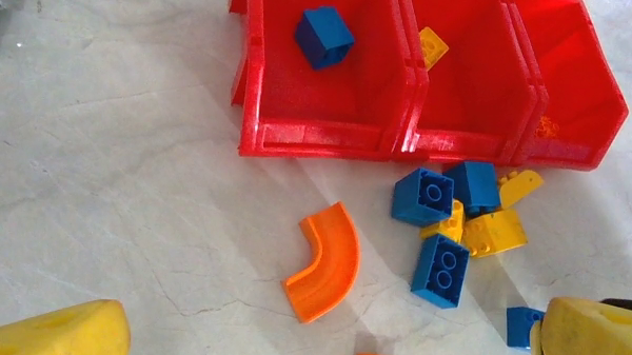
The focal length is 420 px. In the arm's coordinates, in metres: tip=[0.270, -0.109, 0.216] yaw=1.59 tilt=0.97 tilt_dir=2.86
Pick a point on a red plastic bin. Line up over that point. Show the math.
Red plastic bin: pixel (342, 111)
Spot straight below the gripper: (207, 349)
Gap right in the picture ≈ 0.091 m
Gap up in the picture ≈ 0.189 m
Picture right, in the arm's axes = (cos(yaw), sin(yaw)) = (cos(1.59), sin(1.59)) = (-0.019, 1.000)
Picture up, in the arm's axes = (-sin(yaw), cos(yaw)) = (-1.000, -0.019)
Move = gap right × picture right + gap up × picture up = 0.091 × (-0.019, 1.000) + 0.189 × (-1.000, -0.019) = (-0.191, 0.087) m
Target = tip + move = (0.270, -0.109) + (-0.191, 0.087) = (0.079, -0.022) m
Distance to move = √((-0.191)² + 0.087²) = 0.210 m
Lined up to begin with (within 0.02 m)? 0.210 ≥ 0.02, so no
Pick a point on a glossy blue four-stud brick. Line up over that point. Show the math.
Glossy blue four-stud brick: pixel (323, 37)
Spot straight below the gripper: (207, 349)
Gap right in the picture ≈ 0.060 m
Gap up in the picture ≈ 0.234 m
Picture right, in the arm's axes = (cos(yaw), sin(yaw)) = (cos(1.59), sin(1.59)) = (-0.019, 1.000)
Picture up, in the arm's axes = (-sin(yaw), cos(yaw)) = (-1.000, -0.019)
Move = gap right × picture right + gap up × picture up = 0.060 × (-0.019, 1.000) + 0.234 × (-1.000, -0.019) = (-0.235, 0.056) m
Target = tip + move = (0.270, -0.109) + (-0.235, 0.056) = (0.035, -0.053) m
Distance to move = √((-0.235)² + 0.056²) = 0.242 m
Lined up to begin with (within 0.02 m)? 0.242 ≥ 0.02, so no
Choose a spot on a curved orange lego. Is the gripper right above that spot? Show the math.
Curved orange lego: pixel (314, 290)
Spot straight below the gripper: (207, 349)
Gap right in the picture ≈ 0.065 m
Gap up in the picture ≈ 0.037 m
Picture right, in the arm's axes = (cos(yaw), sin(yaw)) = (cos(1.59), sin(1.59)) = (-0.019, 1.000)
Picture up, in the arm's axes = (-sin(yaw), cos(yaw)) = (-1.000, -0.019)
Move = gap right × picture right + gap up × picture up = 0.065 × (-0.019, 1.000) + 0.037 × (-1.000, -0.019) = (-0.038, 0.064) m
Target = tip + move = (0.270, -0.109) + (-0.038, 0.064) = (0.232, -0.045) m
Distance to move = √((-0.038)² + 0.064²) = 0.074 m
Lined up (within 0.02 m)? 0.074 ≥ 0.02, so no
